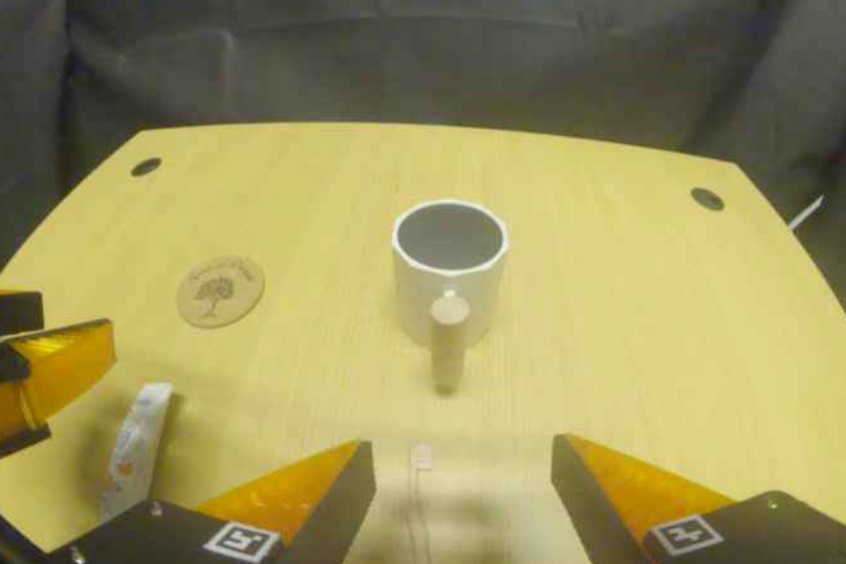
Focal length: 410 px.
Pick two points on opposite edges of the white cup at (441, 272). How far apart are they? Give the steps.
Physical size ≈ 7.1 cm
Edge pixels: (394, 274), (501, 271)
Size in pixels = √((501 - 394)² + (274 - 271)²) = 107 px
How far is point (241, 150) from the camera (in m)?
0.544
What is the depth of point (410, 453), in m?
0.250
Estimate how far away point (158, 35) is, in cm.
51.2
